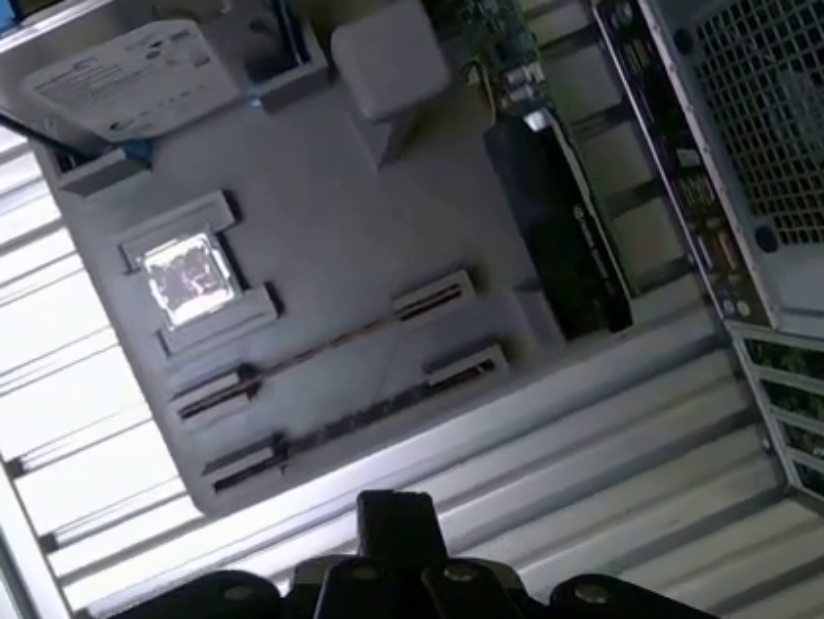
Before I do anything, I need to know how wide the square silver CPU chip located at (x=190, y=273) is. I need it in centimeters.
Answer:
3.7 centimeters
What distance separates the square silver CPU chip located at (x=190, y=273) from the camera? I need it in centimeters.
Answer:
34.9 centimeters
